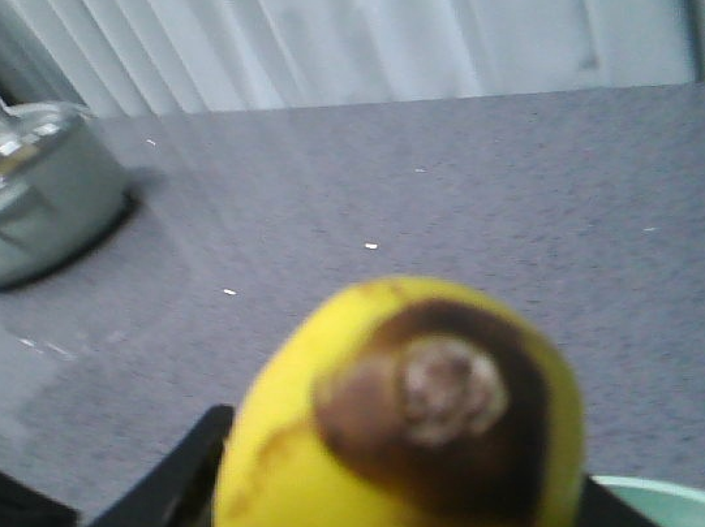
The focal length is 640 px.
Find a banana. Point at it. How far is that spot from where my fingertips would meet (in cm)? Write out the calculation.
Where the fingertips would meet: at (361, 449), depth ~ 11.7 cm
Banana: at (362, 522), depth ~ 6.4 cm
Forward = object depth - fingertip depth = 6.4 - 11.7 = -5.3 cm
Right of the fingertips ~ -0.1 cm
Down from the fingertips ~ -0.7 cm
Total distance = sqrt(forward**2 + right**2 + down**2) = sqrt((-5.3)**2 + (-0.1)**2 + (-0.7)**2) = 5.3 cm
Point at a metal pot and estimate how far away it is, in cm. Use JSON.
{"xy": [24, 191], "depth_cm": 77.8}
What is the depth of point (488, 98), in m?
0.720
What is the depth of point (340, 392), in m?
0.068
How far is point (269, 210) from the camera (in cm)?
73.1
